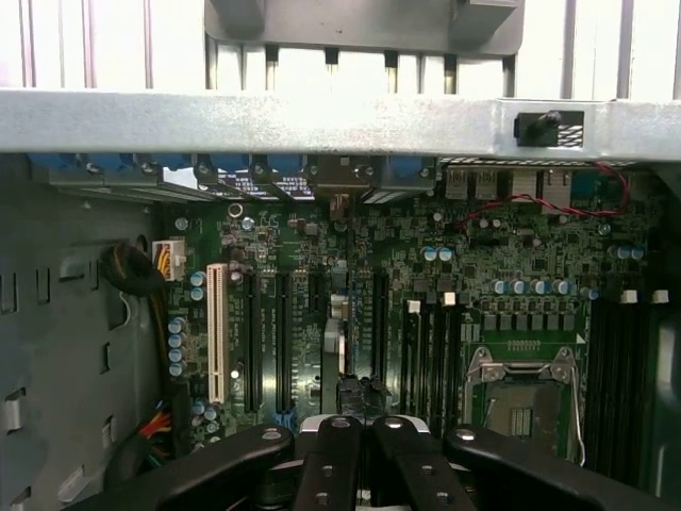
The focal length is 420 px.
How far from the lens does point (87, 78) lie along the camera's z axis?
0.908ft

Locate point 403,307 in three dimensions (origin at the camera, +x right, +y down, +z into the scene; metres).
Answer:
(0.041, 0.030, 0.269)

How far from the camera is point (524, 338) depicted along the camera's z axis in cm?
27.2

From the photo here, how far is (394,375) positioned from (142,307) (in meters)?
0.161

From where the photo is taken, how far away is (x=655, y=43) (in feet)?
0.930

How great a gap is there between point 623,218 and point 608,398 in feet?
0.391

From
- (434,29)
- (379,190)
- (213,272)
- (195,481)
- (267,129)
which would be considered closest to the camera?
(195,481)

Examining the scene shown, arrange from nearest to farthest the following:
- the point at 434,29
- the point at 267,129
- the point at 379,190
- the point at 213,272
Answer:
the point at 267,129
the point at 379,190
the point at 213,272
the point at 434,29

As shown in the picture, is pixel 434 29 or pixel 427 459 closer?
pixel 427 459

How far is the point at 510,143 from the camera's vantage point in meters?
0.116

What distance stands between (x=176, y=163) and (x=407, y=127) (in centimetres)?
8.1

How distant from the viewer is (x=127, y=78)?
27.7cm

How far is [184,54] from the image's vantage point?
276 millimetres

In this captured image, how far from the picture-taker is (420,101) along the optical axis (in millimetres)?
113

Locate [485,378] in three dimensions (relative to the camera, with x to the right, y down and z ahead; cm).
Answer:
(9.5, 7.6, 27.0)

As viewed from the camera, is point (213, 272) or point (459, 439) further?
point (213, 272)

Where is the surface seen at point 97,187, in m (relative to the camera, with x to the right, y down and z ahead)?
(-0.094, -0.028, 0.162)

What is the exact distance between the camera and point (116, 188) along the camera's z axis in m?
0.165

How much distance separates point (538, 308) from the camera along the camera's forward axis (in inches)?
10.65

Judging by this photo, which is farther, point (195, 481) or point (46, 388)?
point (46, 388)

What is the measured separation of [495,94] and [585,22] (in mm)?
78

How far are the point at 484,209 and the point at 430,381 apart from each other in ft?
0.379

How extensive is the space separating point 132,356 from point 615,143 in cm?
24.4
